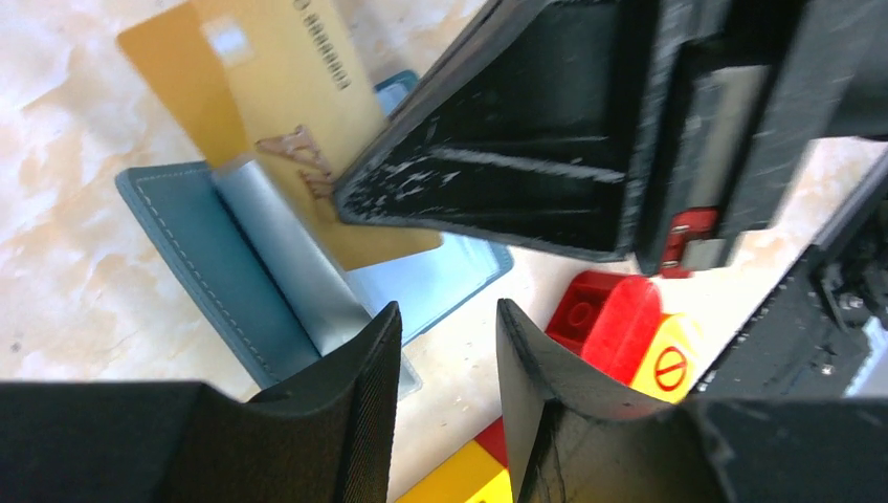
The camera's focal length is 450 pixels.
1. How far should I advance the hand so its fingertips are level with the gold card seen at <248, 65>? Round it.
about 0.02 m
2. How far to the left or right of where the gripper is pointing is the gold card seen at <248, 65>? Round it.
0.05 m to the left
